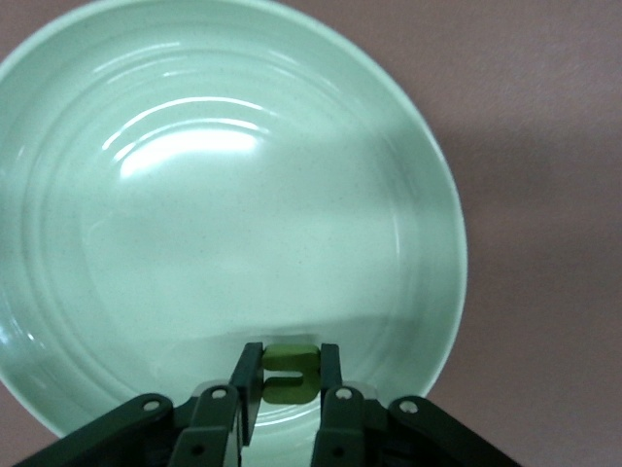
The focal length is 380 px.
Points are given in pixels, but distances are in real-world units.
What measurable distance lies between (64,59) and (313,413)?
0.173 metres

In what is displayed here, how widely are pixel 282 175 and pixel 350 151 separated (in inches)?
1.14

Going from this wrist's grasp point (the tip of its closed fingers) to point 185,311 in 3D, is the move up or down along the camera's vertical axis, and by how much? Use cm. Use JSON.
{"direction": "up", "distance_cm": 2.9}

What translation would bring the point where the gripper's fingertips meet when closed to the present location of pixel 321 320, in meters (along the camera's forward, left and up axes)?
(0.001, -0.013, 0.026)

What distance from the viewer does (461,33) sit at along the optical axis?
0.143 metres

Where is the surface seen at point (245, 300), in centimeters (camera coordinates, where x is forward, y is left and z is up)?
(16.6, 3.0, -2.7)

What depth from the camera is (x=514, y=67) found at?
0.474 ft

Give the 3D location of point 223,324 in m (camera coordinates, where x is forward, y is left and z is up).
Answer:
(0.169, 0.041, -0.039)

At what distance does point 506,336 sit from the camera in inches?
6.71

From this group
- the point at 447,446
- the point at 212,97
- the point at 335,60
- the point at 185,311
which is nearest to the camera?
the point at 447,446

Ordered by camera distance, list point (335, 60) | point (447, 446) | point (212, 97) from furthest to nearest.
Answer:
point (212, 97)
point (335, 60)
point (447, 446)

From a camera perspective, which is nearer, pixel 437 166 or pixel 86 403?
pixel 437 166

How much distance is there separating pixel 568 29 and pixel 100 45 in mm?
172

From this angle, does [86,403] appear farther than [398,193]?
Yes

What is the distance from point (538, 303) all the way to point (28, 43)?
0.220 m

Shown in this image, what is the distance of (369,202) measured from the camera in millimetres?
152

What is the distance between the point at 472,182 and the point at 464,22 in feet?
0.200

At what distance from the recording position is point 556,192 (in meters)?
0.155

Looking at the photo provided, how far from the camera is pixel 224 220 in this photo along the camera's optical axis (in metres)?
0.158

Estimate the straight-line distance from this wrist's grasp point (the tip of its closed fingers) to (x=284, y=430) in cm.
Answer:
2.9

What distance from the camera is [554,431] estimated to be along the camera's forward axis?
0.594ft

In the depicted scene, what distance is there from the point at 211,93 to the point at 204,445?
4.75 inches

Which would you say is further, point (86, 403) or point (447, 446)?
point (86, 403)

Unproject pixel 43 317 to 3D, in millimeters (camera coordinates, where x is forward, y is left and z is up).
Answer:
(167, 121, -36)

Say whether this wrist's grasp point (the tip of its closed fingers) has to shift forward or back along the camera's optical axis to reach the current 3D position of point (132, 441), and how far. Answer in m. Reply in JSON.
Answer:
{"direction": "back", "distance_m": 0.066}

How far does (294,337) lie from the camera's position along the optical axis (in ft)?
0.551

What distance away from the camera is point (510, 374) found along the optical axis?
175 mm
